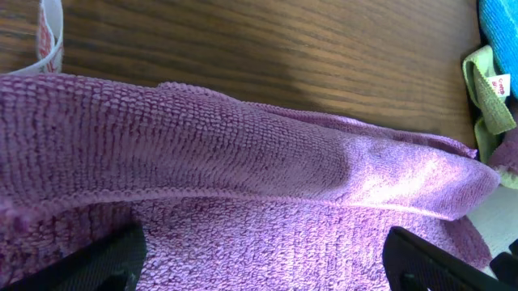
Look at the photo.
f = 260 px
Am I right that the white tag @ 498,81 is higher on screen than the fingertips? yes
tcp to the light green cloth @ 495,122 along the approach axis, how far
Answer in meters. around 0.163 m
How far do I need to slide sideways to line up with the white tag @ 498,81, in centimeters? right: 23.2 cm
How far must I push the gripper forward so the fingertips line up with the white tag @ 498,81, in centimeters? around 18.5 cm
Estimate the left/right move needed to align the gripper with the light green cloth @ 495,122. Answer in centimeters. right: 22.5 cm
